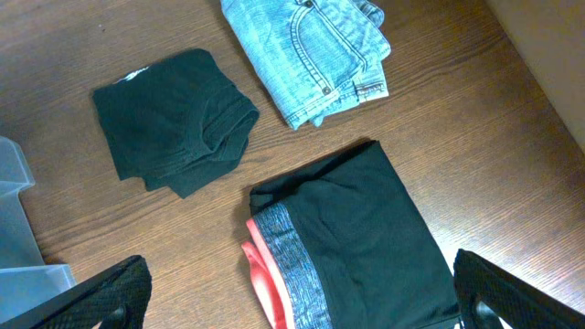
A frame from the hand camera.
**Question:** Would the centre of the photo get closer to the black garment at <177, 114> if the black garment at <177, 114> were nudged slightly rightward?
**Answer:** Yes

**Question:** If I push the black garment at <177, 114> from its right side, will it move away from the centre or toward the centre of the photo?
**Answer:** Away from the centre

